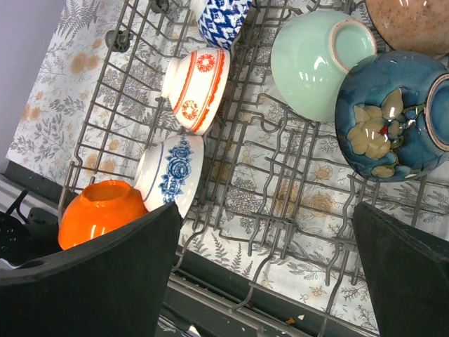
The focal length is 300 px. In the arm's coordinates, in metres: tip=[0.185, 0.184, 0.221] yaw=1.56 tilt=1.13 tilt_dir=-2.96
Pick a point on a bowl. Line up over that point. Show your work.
Bowl: at (403, 119)
Spot straight below the gripper: (342, 225)
Error right in the picture ≈ 0.070 m
Error up in the picture ≈ 0.074 m
Picture right, in the arm's axes = (cos(yaw), sin(yaw)) = (cos(1.56), sin(1.56)) = (0.011, 1.000)
Picture up, in the arm's axes = (-sin(yaw), cos(yaw)) = (-1.000, 0.011)
Move = error right × picture right + error up × picture up = 0.070 × (0.011, 1.000) + 0.074 × (-1.000, 0.011) = (-0.073, 0.071) m
Goal = tip + move = (0.185, 0.184) + (-0.073, 0.071) = (0.112, 0.255) m
Distance to move = √((-0.073)² + 0.071²) = 0.102 m
Lined up before the move (within 0.02 m)? 0.102 ≥ 0.02, so no
